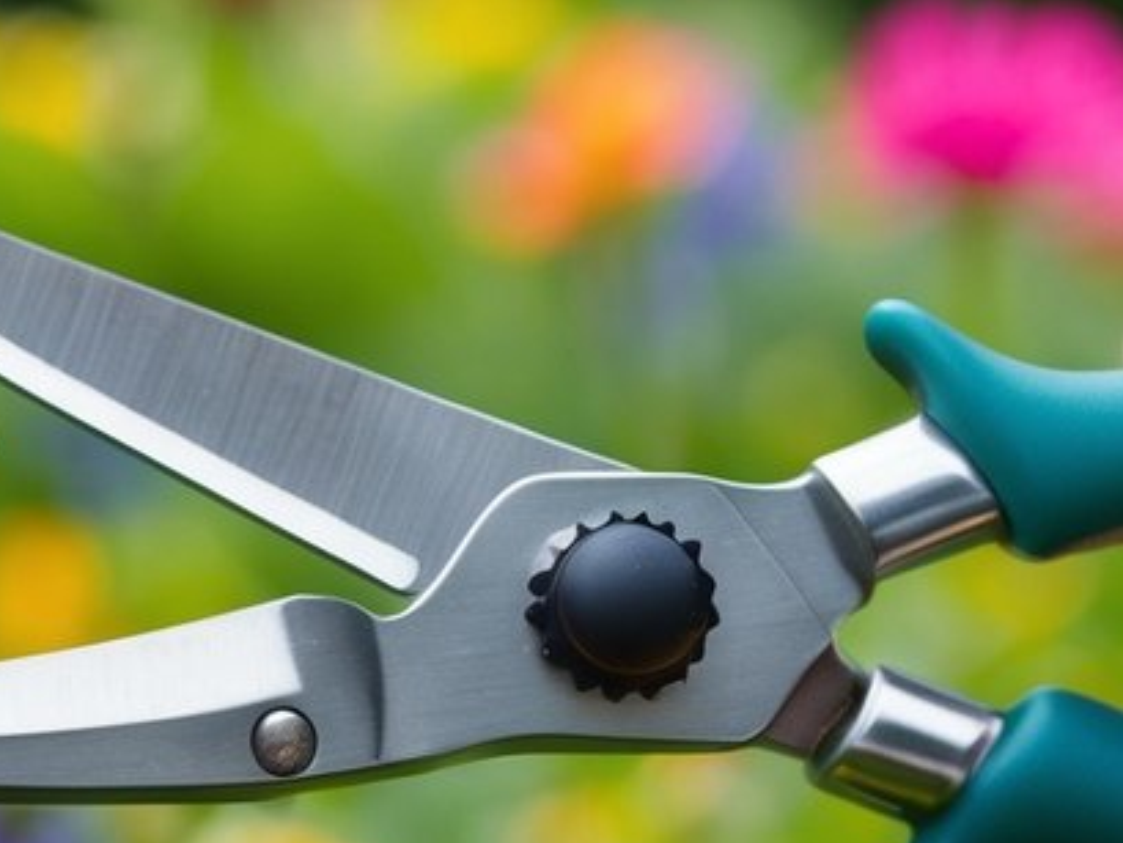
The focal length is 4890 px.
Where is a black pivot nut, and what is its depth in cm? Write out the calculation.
Position in the image: (624, 605)
Endpoints: (531, 589), (715, 619)
Span in pixels = √((715 − 531)² + (619 − 589)²) = 186 px
Physical span ≈ 1.9 cm
Distance from the camera = focal length × physical span / span in pixels = 4890 × 1.9 / 186 = 50.0 cm
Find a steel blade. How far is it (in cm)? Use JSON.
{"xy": [124, 352], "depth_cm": 50.0}
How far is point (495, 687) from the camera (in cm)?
49.4
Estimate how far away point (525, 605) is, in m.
0.497
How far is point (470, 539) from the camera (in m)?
0.499
